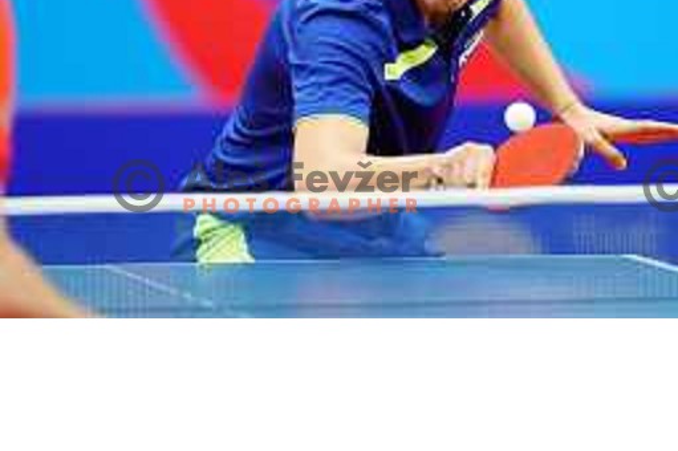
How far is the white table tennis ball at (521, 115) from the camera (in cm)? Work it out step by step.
Opposite edges: (502, 117), (537, 117)
True span ≈ 9.6 cm
Apparent span = 537 − 502 = 35 px
Focal length ≈ 4730 px
Depth = focal length × true span ÷ apparent span = 4730 × 9.6 ÷ 35 = 1297.4 cm
